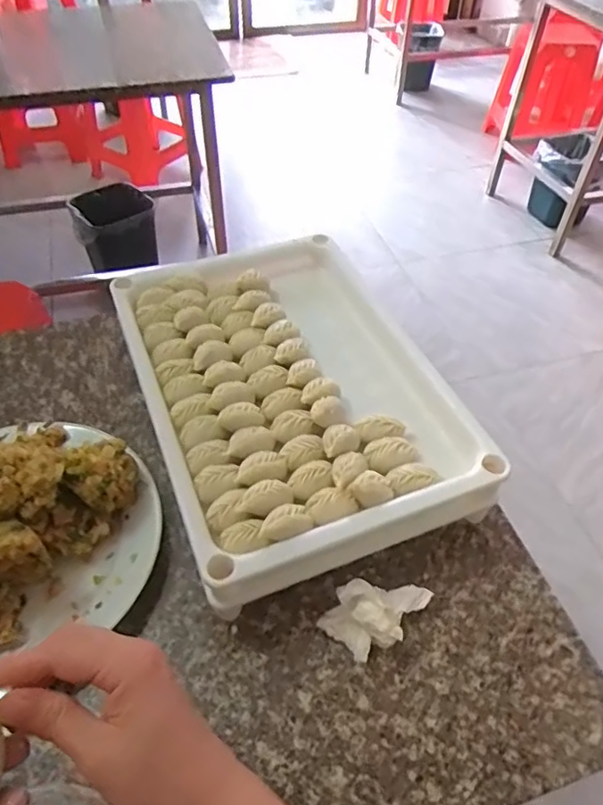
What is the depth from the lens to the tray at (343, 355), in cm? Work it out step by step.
Edge pixels: (267, 246), (366, 556)
Physical size across the line of sight ≈ 32.3 cm
Size in the image = √((366 - 267)² + (556 - 246)²) = 325 px
Focal length ≈ 570 px
Distance = focal length × physical size / size in the image = 570 × 32.3 / 325 = 56.6 cm
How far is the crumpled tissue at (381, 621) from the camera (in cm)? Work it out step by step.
Edge pixels: (413, 585), (357, 663)
Physical size across the line of sight ≈ 7.6 cm
Size in the image = √((413 - 357)² + (663 - 585)²) = 96 px
Distance = focal length × physical size / size in the image = 570 × 7.6 / 96 = 45.1 cm
